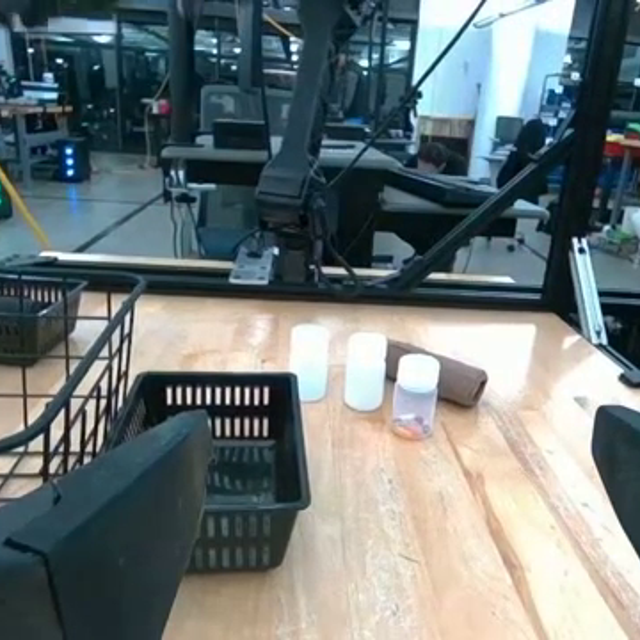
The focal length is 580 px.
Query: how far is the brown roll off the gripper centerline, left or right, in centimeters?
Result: 8.7cm right
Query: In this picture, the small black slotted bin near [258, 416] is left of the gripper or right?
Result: left
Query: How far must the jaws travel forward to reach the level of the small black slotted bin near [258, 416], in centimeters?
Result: 28.0cm
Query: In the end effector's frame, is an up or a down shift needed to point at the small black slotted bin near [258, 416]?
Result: down
